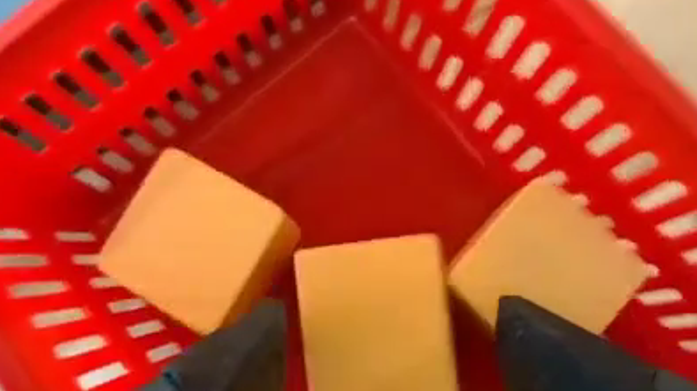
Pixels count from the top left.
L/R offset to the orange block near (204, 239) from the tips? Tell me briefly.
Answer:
Roughly 3.9 cm to the left.
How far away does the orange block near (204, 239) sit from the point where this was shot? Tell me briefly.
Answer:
Approximately 11.8 cm.
